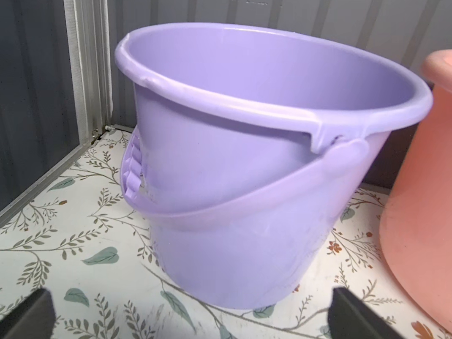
- The purple bucket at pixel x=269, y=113 is to the right of the end effector, true?
- yes
- Give the depth of the purple bucket relative to the camera. Tell me briefly.
- Around 0.121 m.
